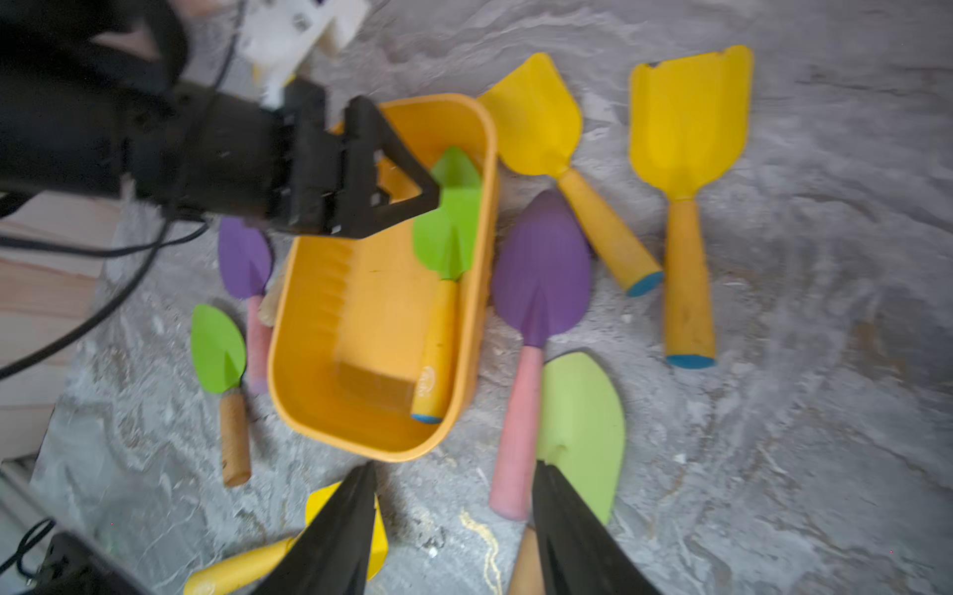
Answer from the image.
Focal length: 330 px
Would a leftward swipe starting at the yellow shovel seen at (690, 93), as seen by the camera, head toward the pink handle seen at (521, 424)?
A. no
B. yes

B. yes

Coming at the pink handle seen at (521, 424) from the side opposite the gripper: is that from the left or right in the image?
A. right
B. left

A. right

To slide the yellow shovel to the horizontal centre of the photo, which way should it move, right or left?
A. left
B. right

A. left

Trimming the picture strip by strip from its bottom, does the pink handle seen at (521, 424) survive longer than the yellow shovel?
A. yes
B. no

B. no

